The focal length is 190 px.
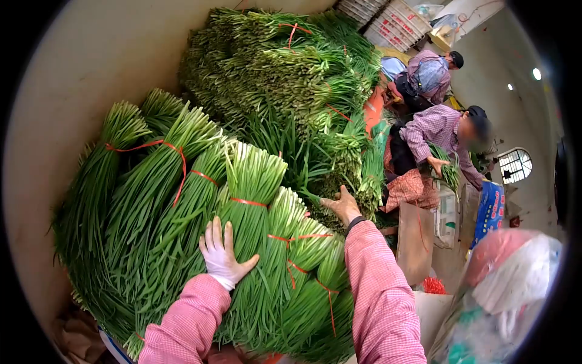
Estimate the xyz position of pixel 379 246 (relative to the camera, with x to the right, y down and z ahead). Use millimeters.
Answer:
(182, 121, 314)

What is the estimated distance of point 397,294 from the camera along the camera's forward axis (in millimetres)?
227

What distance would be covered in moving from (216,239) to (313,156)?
40.8 centimetres

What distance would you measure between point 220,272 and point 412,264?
93.8 cm

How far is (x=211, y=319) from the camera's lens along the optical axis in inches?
10.68

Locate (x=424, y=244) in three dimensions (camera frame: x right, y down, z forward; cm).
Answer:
(82.3, 35.9, 82.9)

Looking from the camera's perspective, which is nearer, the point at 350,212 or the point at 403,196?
the point at 350,212

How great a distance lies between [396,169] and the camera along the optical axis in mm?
1066

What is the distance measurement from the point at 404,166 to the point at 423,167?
8.73 inches

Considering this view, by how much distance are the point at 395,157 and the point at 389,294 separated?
3.445ft

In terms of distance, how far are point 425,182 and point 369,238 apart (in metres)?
1.026

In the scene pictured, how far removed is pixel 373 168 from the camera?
0.761m

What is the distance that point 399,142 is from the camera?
1.068 meters

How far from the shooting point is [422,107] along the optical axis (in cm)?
140.3

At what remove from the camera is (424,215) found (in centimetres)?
86.6

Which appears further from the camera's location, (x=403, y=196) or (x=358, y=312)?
(x=403, y=196)

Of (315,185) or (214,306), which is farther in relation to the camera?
(315,185)

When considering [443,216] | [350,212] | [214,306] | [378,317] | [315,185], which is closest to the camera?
[378,317]

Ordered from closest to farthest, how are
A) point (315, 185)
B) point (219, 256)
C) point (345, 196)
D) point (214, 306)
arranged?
point (214, 306)
point (219, 256)
point (345, 196)
point (315, 185)

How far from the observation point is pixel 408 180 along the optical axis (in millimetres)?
892

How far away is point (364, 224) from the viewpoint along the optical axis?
355 mm

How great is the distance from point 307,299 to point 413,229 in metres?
0.718

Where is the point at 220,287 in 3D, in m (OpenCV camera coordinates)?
(-0.134, 0.211, 0.321)
